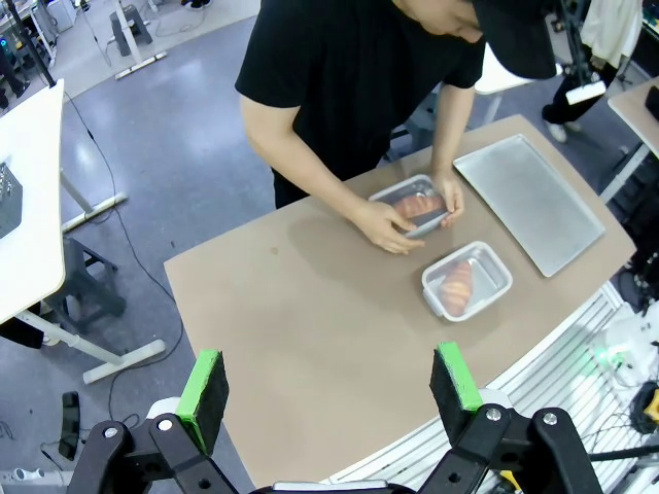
How far back from the lens is the perforated tray located at (527, 201)? Measure in meters.
0.926

How long would a straight line from the perforated tray located at (527, 201) to the spot at pixel (303, 57) be? Measure in meters.
0.722

What is the distance between the camera and the spot at pixel (243, 421)? Measure in meters.
0.684

How far from the spot at pixel (243, 421) is the spot at pixel (441, 170)? Measure in meters.
0.733

